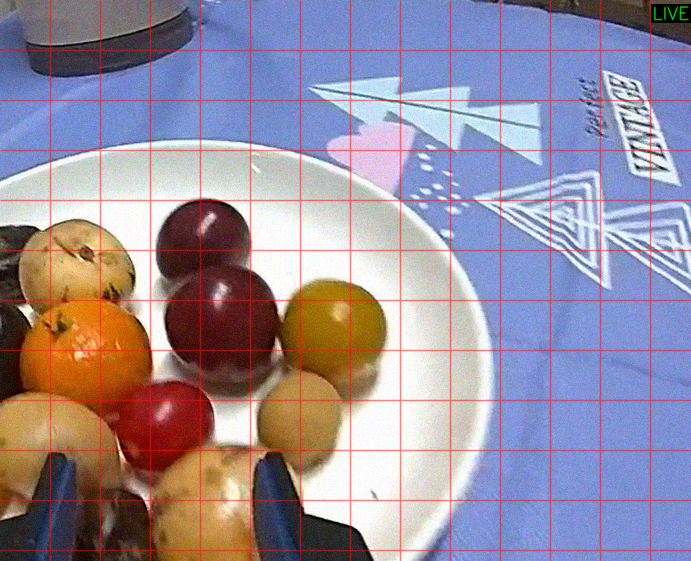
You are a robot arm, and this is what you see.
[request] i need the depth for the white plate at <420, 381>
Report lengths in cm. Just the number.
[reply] 21.7
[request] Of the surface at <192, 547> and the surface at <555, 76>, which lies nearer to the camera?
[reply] surface at <192, 547>
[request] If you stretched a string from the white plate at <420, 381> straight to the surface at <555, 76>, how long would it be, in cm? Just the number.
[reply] 35.7
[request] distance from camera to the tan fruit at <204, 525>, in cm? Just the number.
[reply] 14.6
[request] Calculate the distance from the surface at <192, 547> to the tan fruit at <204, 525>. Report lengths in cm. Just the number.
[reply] 0.7
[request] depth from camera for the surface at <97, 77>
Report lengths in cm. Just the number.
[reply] 47.2
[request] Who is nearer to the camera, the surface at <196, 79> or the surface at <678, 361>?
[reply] surface at <678, 361>
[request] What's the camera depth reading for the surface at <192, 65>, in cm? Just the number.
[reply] 47.1
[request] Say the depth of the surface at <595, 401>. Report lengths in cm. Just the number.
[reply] 23.5
